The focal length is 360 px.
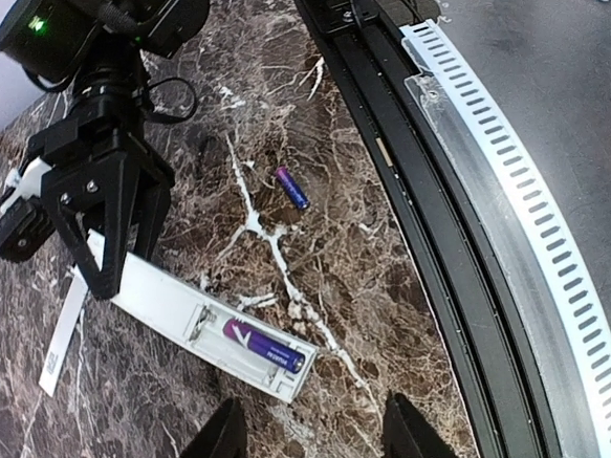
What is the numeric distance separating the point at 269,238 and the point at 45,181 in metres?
0.178

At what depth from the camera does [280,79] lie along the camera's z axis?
0.350 meters

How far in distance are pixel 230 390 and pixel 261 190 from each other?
171mm

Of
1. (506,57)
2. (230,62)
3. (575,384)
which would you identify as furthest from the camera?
(230,62)

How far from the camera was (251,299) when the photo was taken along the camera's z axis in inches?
11.15

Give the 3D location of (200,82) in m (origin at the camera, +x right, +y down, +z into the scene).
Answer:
(-0.122, -0.170, 0.382)

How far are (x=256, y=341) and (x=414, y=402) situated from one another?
0.459ft

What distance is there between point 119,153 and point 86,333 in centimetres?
24.1

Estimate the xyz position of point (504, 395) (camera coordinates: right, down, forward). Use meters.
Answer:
(0.140, 0.119, 0.209)

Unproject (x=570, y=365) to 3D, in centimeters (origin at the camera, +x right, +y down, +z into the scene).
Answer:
(19.1, 10.0, 19.8)

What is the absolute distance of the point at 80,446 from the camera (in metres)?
0.278

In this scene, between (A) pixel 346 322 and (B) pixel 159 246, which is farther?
(B) pixel 159 246

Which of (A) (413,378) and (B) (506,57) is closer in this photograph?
(A) (413,378)

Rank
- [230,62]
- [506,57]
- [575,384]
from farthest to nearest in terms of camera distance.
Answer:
[230,62] > [506,57] > [575,384]

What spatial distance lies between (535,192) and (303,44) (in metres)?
0.277

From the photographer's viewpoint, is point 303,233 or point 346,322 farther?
point 303,233

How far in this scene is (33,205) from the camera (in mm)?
200

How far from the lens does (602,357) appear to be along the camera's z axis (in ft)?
0.628

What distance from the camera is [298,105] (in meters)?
0.332

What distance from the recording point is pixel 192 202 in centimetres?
32.8

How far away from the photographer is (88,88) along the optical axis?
0.202m

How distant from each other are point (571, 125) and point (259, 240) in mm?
297

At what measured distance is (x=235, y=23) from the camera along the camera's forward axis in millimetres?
405
